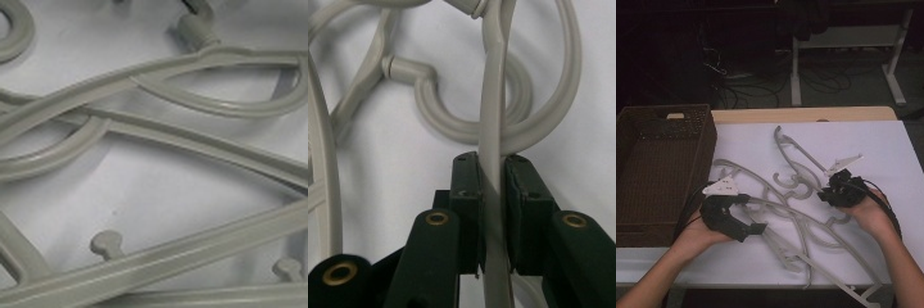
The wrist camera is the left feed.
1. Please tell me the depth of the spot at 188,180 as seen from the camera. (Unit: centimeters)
21.2
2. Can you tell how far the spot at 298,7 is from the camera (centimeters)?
33.4
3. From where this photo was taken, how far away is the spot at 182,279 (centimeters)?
18.1
